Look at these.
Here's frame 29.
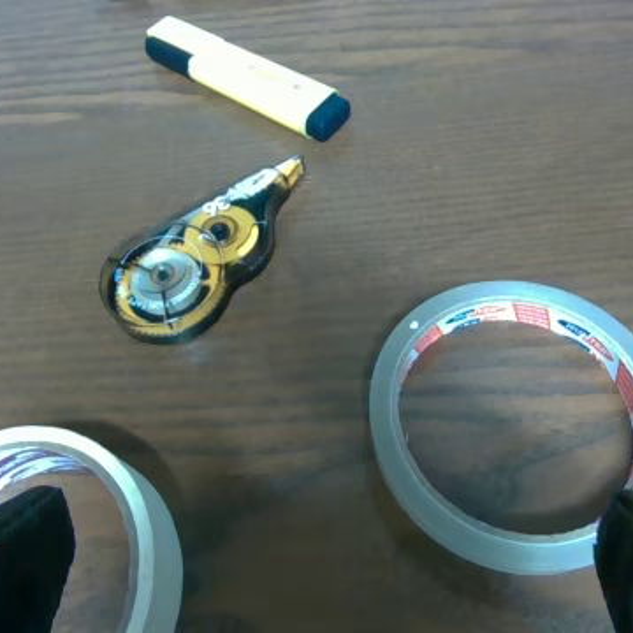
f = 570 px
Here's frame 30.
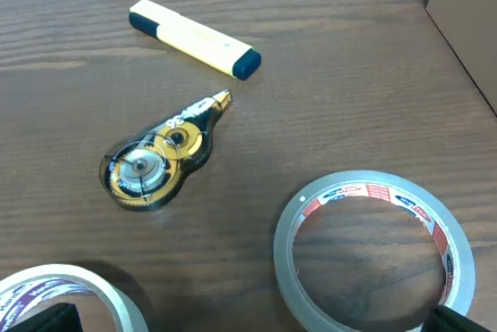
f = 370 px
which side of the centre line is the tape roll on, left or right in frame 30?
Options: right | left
right
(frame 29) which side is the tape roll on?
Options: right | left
right
